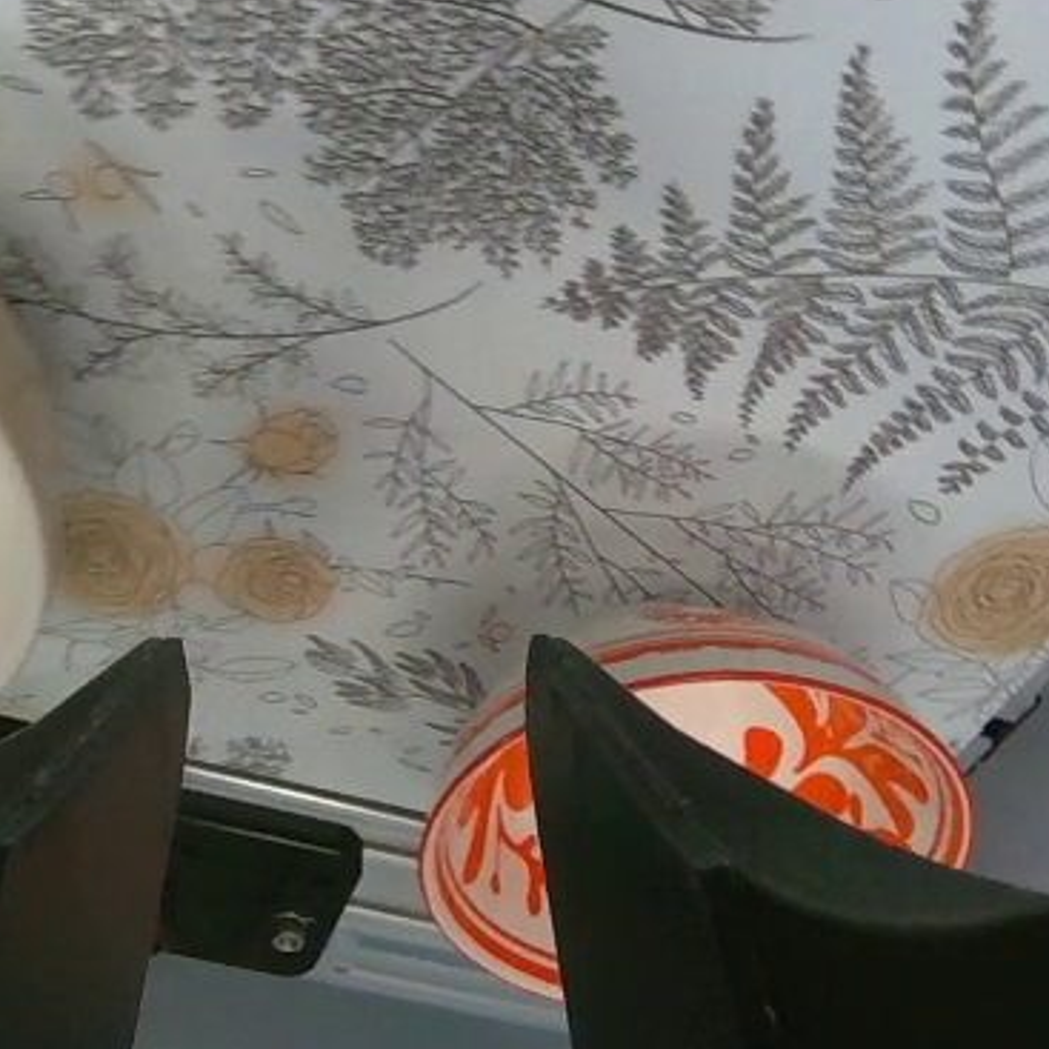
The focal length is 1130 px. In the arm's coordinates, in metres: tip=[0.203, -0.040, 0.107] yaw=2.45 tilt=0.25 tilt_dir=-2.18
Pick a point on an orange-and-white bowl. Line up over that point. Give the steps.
Orange-and-white bowl: pixel (830, 738)
Spot straight below the gripper: (370, 326)
Gap right in the picture: about 0.109 m
Gap up in the picture: about -0.094 m
Picture right, in the arm's axes = (cos(yaw), sin(yaw)) = (cos(2.45), sin(2.45)) = (-0.770, 0.638)
Picture up, in the arm's axes = (-sin(yaw), cos(yaw)) = (-0.638, -0.770)
Move = gap right * picture right + gap up * picture up = 0.109 * (-0.770, 0.638) + (-0.094) * (-0.638, -0.770) = (-0.024, 0.142) m
Goal = tip + move = (0.203, -0.040) + (-0.024, 0.142) = (0.179, 0.102) m
Length of the move = sqrt((-0.024)^2 + 0.142^2) = 0.144 m
Already lined up (within 0.02 m)? 0.144 >= 0.02, so no
